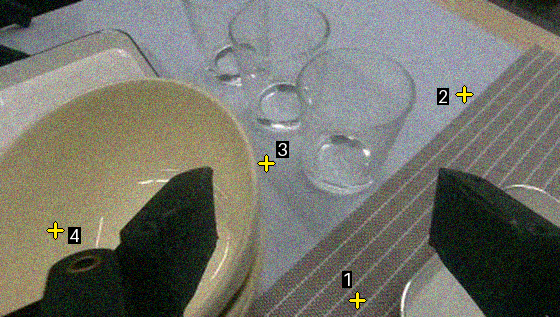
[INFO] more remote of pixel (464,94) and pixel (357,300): Pixel (464,94).
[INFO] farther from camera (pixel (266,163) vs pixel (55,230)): Pixel (266,163).
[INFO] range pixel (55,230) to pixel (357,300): 7.1 inches.
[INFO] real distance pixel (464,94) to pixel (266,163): 7.9 inches.
